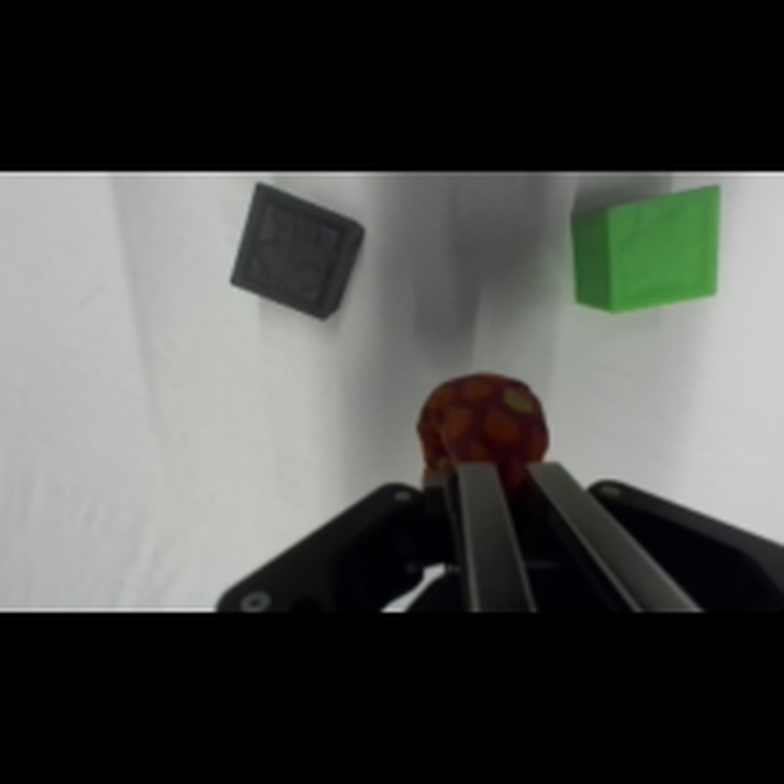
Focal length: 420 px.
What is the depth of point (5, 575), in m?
0.352
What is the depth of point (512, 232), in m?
0.270
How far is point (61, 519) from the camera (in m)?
0.336
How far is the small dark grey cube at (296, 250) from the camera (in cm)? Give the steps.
Real span ≈ 5.3 cm
Opposite edges: (277, 299), (314, 205)
Apparent span = √((314 − 277)² + (299 − 205)²) = 101 px
Depth = focal length × real span ÷ apparent span = 420 × 5.3 ÷ 101 = 22.0 cm
